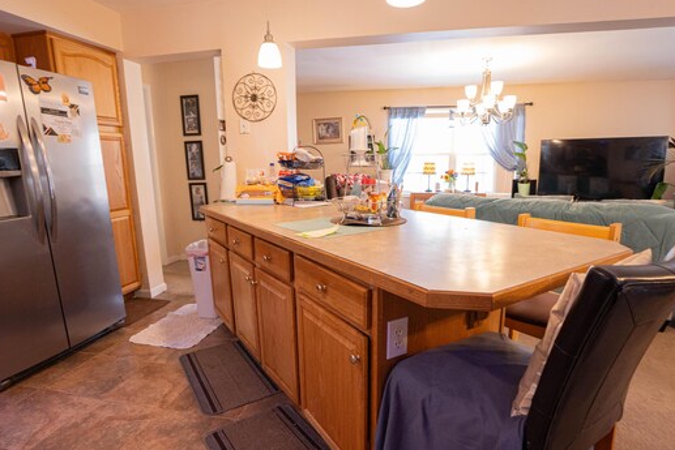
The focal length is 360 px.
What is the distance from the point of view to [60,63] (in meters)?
2.58

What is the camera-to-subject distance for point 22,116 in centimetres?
199

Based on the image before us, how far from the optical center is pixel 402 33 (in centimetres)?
248

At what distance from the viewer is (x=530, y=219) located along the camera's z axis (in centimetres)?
169

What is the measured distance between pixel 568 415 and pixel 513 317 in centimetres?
84

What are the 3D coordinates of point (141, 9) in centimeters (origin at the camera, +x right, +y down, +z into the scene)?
(-151, -165, 290)

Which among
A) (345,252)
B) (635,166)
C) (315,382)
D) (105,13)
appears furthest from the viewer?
(635,166)

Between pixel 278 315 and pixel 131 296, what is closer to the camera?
pixel 278 315

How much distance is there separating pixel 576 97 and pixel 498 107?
2344 millimetres

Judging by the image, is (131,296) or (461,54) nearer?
(131,296)

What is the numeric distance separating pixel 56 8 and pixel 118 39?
1.56ft

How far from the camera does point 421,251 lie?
42.4 inches

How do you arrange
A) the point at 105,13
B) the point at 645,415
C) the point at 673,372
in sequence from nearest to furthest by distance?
1. the point at 645,415
2. the point at 673,372
3. the point at 105,13

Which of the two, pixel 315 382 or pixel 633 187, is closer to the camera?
pixel 315 382

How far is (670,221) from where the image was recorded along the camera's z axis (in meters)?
2.30

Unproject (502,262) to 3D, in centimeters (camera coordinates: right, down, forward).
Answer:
(43, 10, 93)

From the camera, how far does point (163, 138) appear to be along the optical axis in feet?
13.8

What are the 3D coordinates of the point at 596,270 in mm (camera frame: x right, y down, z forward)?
(427, 76, 587)

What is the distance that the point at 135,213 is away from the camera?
3146 millimetres

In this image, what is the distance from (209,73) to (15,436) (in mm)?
3513

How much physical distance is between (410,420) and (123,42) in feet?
11.2

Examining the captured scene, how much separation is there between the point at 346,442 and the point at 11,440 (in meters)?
1.51

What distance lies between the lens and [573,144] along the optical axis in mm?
5686
